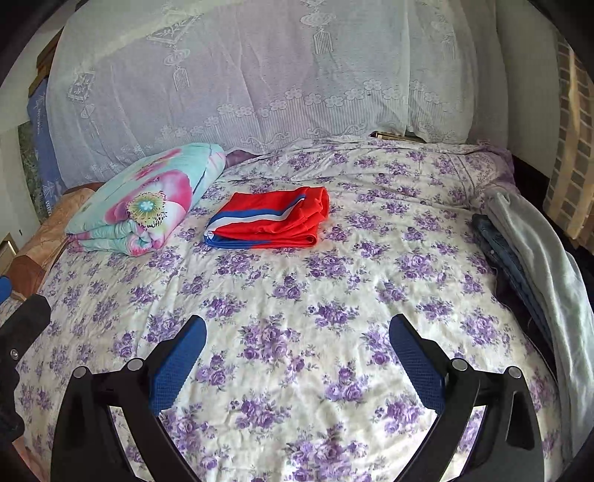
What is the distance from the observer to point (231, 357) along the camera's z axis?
10.21 inches

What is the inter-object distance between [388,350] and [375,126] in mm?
596

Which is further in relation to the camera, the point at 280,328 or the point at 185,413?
the point at 280,328

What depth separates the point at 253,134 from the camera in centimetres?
65.0

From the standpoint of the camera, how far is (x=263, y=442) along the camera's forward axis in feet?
0.570

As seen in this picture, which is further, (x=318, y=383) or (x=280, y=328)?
(x=280, y=328)

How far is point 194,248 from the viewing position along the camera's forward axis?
42.5 cm

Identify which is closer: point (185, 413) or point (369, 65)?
point (185, 413)

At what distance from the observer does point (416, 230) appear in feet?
1.399

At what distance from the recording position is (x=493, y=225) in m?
0.361

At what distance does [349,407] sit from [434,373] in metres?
0.184

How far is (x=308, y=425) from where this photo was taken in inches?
7.38

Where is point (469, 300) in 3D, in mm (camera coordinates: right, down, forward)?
(275, 77, 287)

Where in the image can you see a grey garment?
[527,245]

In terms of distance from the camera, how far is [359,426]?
0.179 metres

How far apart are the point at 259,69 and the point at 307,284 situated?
620mm

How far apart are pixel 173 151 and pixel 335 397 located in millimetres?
754

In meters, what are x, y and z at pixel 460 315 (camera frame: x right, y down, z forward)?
(0.241, 0.094, 0.269)
